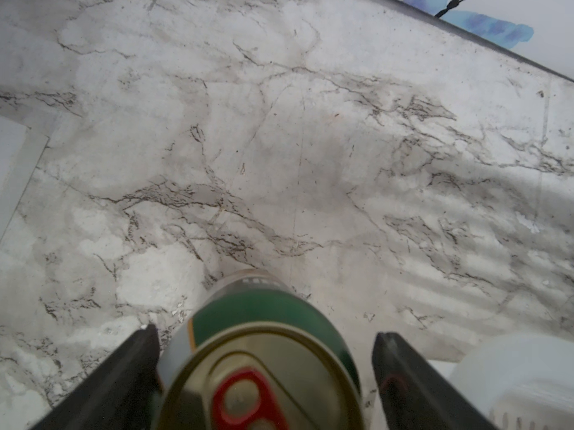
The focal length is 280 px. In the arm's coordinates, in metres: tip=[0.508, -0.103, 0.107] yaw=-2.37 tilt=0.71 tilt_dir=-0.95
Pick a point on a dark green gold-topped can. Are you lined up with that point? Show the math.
Dark green gold-topped can: at (259, 356)
Going straight down, the gripper lands at: (264, 344)
Gap right in the picture ≈ -0.005 m
Gap up in the picture ≈ 0.005 m, ignoring height (the point only appears below the landing spot because of the viewpoint)
Picture right, in the arm's axes = (cos(yaw), sin(yaw)) = (cos(-2.37), sin(-2.37)) = (-0.717, -0.697)
Picture up, in the arm's axes = (-sin(yaw), cos(yaw)) = (0.697, -0.717)
Move = gap right × picture right + gap up × picture up = -0.005 × (-0.717, -0.697) + 0.005 × (0.697, -0.717) = (0.007, 0.000) m
Goal = tip + move = (0.508, -0.103) + (0.007, 0.000) = (0.515, -0.103) m
Distance to move = √(0.007² + 0.000²) = 0.007 m
Lined up (within 0.02 m)? 0.007 < 0.02, so yes
